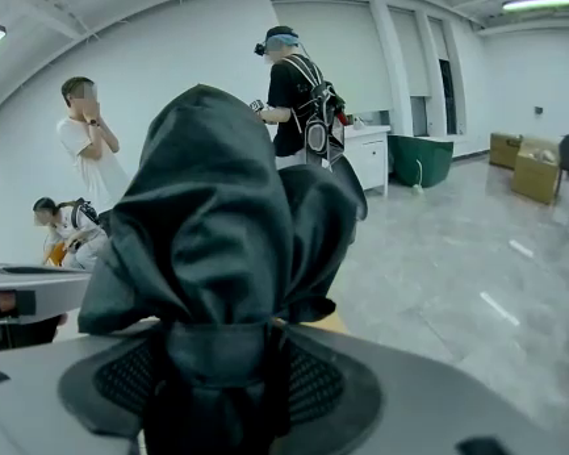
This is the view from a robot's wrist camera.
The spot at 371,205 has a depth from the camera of 2.14 meters.
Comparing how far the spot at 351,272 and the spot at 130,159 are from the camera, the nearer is the spot at 351,272.
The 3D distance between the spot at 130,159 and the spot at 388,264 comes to 2.52 meters.
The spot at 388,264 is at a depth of 1.36 meters.
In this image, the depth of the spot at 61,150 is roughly 1.24 meters.
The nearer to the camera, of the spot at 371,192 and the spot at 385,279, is the spot at 385,279.
